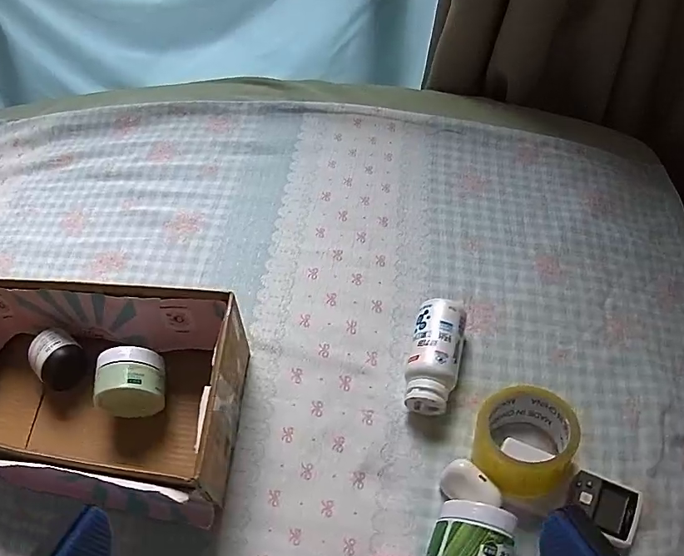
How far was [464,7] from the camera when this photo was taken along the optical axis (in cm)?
70.4

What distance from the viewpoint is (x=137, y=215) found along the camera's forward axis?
2.058 feet

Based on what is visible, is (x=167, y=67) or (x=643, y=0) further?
(x=167, y=67)

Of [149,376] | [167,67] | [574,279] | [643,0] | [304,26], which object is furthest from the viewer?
[167,67]

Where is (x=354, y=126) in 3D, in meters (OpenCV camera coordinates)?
(0.018, -0.221, 0.719)

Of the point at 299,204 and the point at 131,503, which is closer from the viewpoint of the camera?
the point at 131,503

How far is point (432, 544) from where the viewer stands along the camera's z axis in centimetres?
36.2

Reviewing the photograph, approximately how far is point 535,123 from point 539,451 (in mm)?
529

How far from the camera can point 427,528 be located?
40.2 cm

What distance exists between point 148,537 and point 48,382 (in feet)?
0.610

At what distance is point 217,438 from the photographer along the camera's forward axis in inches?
15.28

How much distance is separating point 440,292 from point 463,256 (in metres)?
0.060

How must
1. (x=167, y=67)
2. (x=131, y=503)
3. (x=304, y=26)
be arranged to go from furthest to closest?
(x=167, y=67), (x=304, y=26), (x=131, y=503)

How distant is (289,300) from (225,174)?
0.758ft

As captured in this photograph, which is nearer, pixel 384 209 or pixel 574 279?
pixel 574 279

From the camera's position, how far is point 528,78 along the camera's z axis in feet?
2.532

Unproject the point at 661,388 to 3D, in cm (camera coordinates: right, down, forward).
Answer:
(35.0, 10.5, 47.0)

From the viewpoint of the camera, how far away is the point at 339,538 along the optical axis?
399 mm

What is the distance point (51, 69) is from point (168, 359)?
0.957 meters

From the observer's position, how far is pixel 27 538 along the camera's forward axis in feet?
1.240

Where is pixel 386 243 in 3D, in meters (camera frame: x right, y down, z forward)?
(0.051, -0.040, 0.590)

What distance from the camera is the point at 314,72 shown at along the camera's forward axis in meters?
1.033

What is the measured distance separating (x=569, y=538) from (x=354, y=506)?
0.360 m
